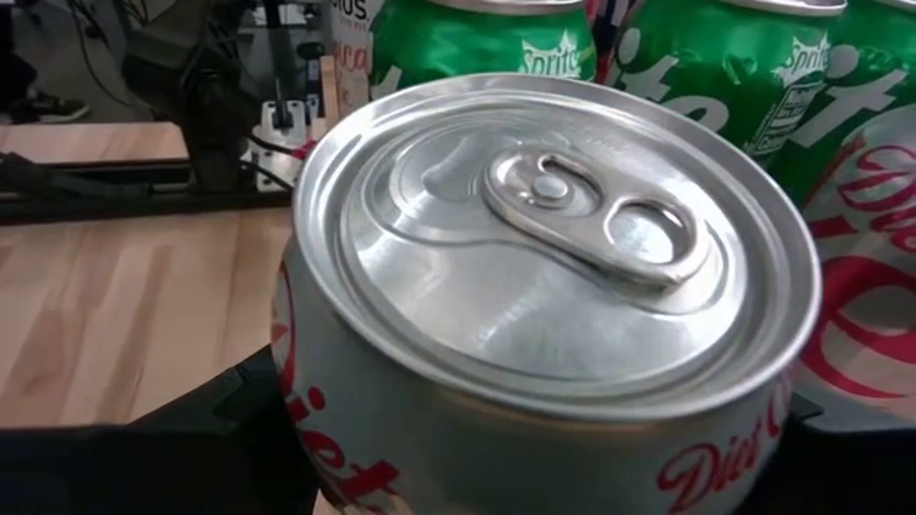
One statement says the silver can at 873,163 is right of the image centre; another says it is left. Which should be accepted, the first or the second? The first
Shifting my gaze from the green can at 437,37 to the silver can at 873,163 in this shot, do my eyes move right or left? Right
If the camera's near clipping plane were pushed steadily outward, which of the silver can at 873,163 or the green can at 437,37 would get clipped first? The green can
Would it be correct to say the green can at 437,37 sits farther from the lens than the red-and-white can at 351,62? No
